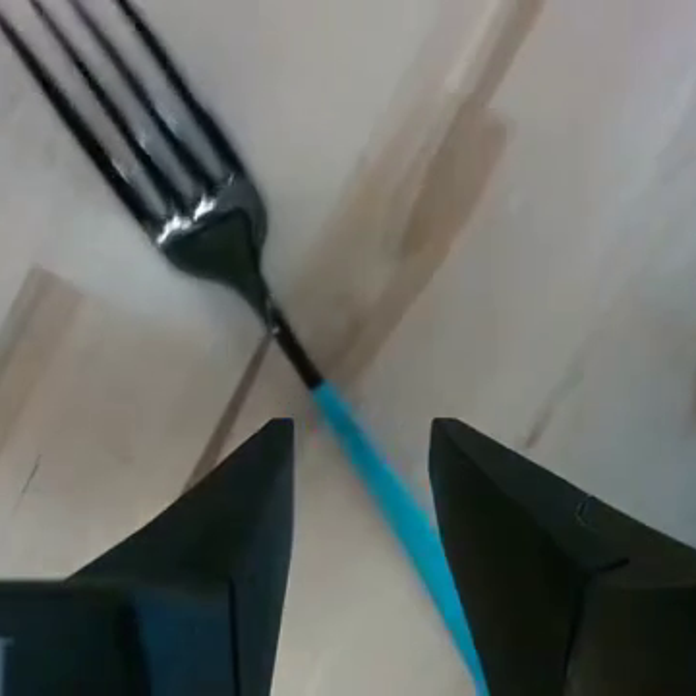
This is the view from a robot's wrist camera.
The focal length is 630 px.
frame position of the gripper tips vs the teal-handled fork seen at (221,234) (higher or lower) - lower
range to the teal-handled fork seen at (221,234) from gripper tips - 2 in
